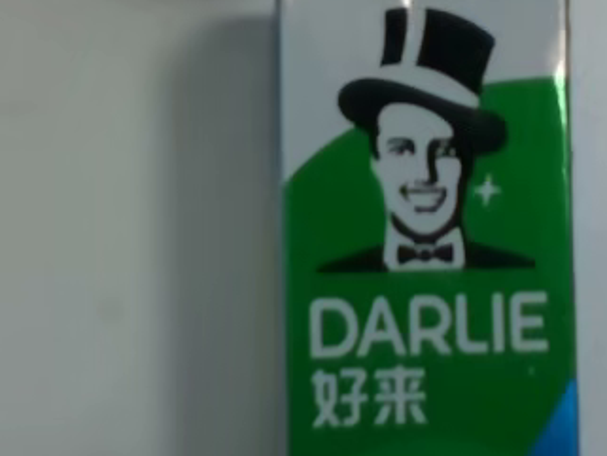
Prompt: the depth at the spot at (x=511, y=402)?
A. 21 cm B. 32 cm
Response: A

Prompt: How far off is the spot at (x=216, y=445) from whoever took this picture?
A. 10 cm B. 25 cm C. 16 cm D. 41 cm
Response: B

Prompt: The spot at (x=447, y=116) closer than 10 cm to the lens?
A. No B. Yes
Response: A

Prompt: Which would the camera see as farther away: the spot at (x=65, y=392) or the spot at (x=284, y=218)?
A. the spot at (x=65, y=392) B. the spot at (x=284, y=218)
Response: A

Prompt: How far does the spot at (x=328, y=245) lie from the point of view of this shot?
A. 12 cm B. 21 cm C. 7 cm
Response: B

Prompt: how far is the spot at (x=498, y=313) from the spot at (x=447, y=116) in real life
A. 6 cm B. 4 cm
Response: B

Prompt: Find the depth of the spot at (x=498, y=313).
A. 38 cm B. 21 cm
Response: B

